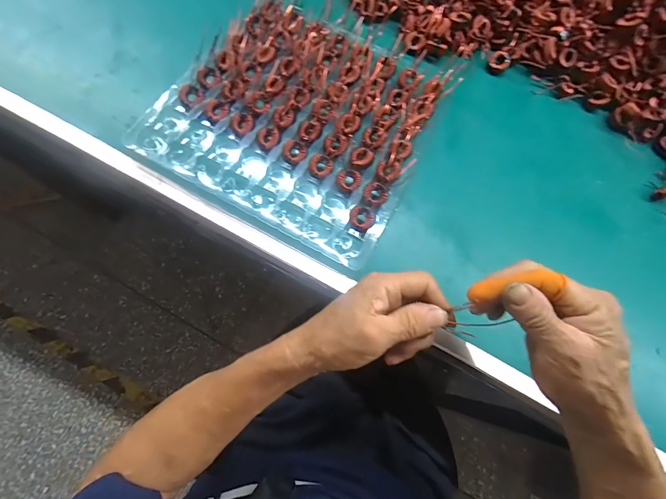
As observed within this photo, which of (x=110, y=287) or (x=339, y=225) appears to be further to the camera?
(x=110, y=287)

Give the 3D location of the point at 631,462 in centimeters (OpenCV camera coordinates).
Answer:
(20.0, 14.3, 21.2)

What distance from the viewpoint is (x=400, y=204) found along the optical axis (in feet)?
1.176

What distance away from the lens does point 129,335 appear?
3.050 ft

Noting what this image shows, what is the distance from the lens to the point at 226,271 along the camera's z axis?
1.028 meters

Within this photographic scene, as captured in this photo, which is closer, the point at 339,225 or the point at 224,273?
the point at 339,225

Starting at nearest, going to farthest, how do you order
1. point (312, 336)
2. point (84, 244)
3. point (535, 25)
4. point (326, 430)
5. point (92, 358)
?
point (312, 336) → point (326, 430) → point (535, 25) → point (92, 358) → point (84, 244)

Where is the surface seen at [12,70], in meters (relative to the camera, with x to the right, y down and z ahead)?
(-0.378, -0.211, 0.373)

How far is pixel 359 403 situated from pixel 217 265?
0.763 metres

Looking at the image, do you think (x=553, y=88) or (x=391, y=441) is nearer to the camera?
(x=391, y=441)

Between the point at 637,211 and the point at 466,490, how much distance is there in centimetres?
89.0

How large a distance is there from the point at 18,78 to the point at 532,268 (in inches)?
22.61

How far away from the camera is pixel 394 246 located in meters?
0.346

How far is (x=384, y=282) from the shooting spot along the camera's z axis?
0.789 feet

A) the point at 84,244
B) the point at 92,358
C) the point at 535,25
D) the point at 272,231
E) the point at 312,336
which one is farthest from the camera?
the point at 84,244

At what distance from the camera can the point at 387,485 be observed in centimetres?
36.7

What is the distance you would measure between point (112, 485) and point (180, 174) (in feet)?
0.925

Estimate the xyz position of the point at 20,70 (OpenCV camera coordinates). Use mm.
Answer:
(-370, -212, 374)

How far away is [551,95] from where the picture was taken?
1.423ft

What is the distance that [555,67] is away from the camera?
439 mm

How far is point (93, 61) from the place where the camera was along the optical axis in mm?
389

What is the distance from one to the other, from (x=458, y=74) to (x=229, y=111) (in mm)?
284

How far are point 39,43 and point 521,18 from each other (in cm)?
61.7
